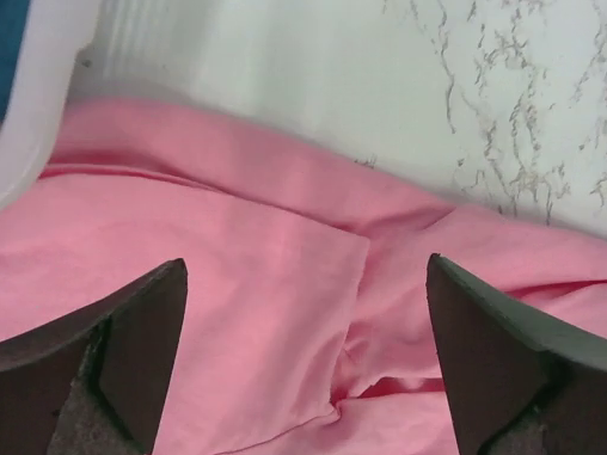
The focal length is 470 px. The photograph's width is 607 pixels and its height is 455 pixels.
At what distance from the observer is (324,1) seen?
0.230m

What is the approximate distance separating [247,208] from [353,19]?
11.0 centimetres

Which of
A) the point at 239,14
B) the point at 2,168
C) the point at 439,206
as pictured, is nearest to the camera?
the point at 2,168

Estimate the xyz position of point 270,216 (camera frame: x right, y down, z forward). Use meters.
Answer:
(-0.017, -0.006, 0.246)

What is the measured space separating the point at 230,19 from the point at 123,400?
18.8 centimetres

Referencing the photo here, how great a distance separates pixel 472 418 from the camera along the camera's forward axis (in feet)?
0.363

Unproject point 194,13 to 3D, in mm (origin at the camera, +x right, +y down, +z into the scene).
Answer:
(-53, -105, 225)

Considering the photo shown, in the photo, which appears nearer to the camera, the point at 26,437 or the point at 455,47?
the point at 26,437

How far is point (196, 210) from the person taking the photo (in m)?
0.240

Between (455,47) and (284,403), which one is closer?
(455,47)

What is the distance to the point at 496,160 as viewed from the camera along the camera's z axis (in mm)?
254

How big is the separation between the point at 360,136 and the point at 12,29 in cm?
16.2

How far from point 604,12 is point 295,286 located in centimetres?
22.3

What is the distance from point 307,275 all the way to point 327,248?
0.018 metres

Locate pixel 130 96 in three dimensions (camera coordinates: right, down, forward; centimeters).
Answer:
(-8.5, -6.5, 22.9)

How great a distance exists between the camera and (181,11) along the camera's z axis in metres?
0.224

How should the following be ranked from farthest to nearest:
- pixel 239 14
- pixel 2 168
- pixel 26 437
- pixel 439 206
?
1. pixel 439 206
2. pixel 239 14
3. pixel 2 168
4. pixel 26 437

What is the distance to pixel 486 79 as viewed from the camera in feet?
0.803

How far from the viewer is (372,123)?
24.3 cm

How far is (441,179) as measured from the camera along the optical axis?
0.831ft

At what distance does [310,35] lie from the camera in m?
0.232

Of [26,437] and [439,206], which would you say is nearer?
[26,437]

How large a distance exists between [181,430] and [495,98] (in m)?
0.248
